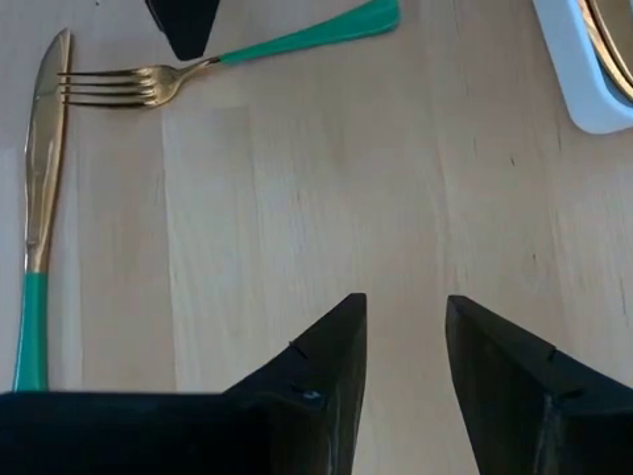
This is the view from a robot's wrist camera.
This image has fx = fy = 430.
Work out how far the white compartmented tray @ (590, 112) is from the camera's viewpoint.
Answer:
Roughly 17.3 centimetres
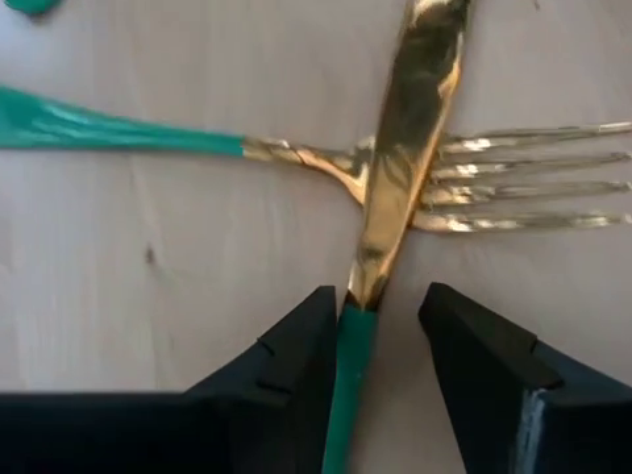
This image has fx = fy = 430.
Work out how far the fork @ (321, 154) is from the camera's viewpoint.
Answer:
Roughly 10.2 centimetres
